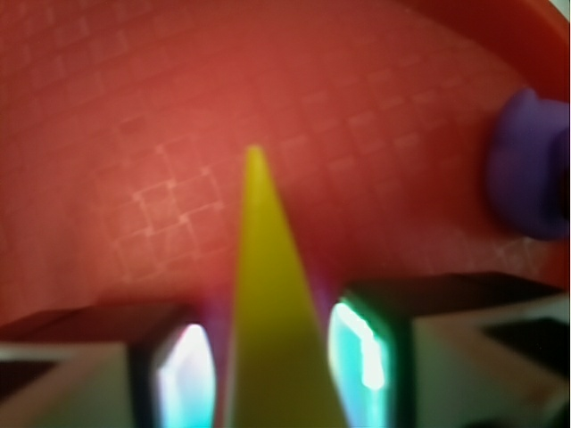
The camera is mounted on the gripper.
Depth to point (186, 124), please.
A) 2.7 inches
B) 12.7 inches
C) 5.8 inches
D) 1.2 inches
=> A
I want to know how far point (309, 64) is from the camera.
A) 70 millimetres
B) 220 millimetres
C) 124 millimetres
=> A
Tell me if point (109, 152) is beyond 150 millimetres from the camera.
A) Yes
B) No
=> B
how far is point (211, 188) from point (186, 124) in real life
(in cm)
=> 1.7 centimetres
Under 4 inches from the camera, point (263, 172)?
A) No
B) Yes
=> B
